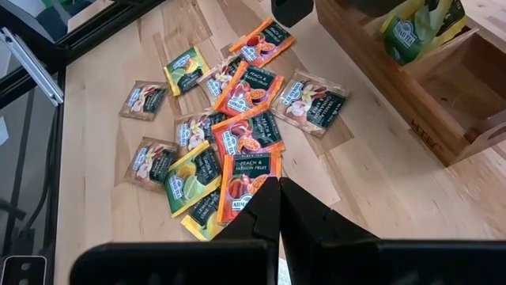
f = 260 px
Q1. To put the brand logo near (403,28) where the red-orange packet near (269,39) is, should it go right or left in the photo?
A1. left

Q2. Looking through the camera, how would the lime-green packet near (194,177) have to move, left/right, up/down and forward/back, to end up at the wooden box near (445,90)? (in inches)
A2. right: 9.9 in / up: 3.6 in / back: 2.4 in

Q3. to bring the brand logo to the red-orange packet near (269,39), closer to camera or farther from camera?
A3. farther

